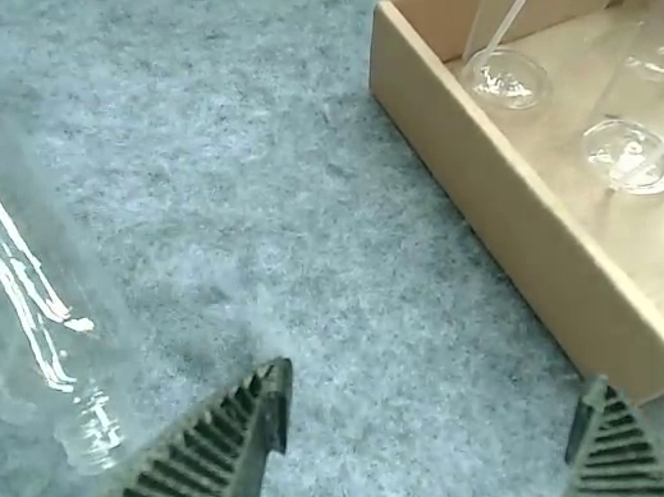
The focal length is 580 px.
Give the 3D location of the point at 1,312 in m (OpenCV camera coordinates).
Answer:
(-0.102, 0.020, 0.179)

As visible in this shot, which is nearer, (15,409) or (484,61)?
(15,409)

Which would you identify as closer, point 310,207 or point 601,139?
point 310,207

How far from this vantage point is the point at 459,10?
22.5cm

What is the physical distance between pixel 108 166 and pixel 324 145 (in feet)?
0.260

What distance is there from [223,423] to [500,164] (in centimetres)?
11.5

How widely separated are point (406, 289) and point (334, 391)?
4.3 cm

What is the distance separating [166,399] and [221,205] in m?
0.070

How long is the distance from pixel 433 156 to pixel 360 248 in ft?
0.143

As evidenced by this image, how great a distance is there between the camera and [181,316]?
182mm

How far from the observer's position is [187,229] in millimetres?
199

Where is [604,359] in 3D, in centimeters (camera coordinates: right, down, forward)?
(7.8, 3.2, 16.5)

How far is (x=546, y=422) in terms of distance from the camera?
0.172 metres

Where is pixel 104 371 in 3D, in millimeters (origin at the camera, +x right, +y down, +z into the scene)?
(-68, 37, 172)

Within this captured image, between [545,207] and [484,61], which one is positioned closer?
[545,207]

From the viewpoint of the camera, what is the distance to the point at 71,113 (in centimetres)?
22.1

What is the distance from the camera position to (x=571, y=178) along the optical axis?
0.715 ft

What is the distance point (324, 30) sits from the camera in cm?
25.4

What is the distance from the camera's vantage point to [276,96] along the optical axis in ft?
0.763

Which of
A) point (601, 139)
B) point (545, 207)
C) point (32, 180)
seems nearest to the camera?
point (545, 207)

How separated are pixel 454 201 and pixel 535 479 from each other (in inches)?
3.76

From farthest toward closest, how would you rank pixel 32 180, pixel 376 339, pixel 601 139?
pixel 601 139, pixel 32 180, pixel 376 339

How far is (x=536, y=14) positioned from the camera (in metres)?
0.247
